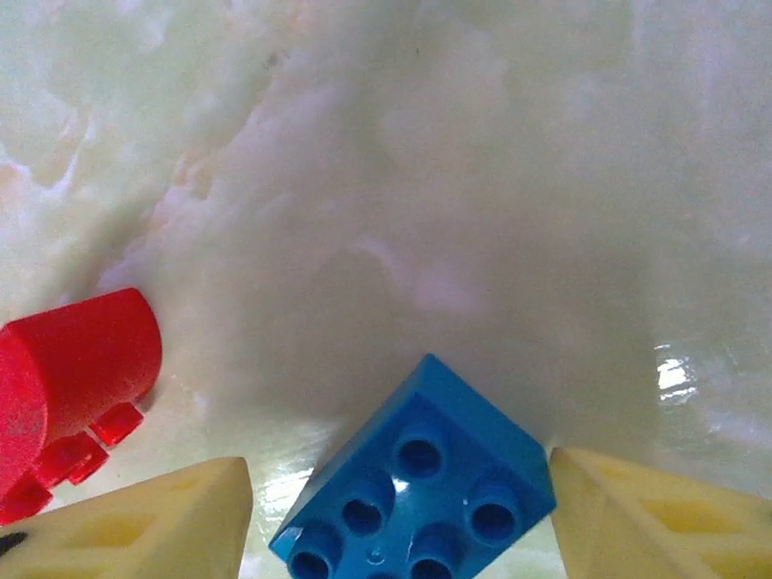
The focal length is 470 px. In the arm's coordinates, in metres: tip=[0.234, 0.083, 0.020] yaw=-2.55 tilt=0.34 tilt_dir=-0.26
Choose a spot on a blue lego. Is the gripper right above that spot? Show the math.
Blue lego: at (416, 477)
Going straight down, the gripper lands at: (398, 474)
Offset right in the image ≈ 0.005 m
Offset up in the image ≈ 0.006 m
Image right, in the arm's axes = (cos(yaw), sin(yaw)) = (cos(-2.55), sin(-2.55)) = (-0.830, -0.558)
Image up, in the arm's axes = (-sin(yaw), cos(yaw)) = (0.558, -0.830)
Move = offset right · image right + offset up · image up = 0.005 · (-0.830, -0.558) + 0.006 · (0.558, -0.830) = (-0.001, -0.008) m
Target = tip + move = (0.234, 0.083) + (-0.001, -0.008) = (0.233, 0.075) m
Distance to move = √((-0.001)² + (-0.008)²) = 0.008 m
Lined up (within 0.02 m)? 0.008 < 0.02, so yes
